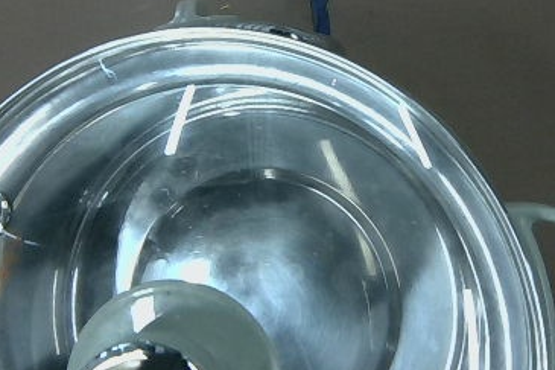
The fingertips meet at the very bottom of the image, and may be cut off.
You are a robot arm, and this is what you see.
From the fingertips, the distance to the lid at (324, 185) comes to 0.18 m.
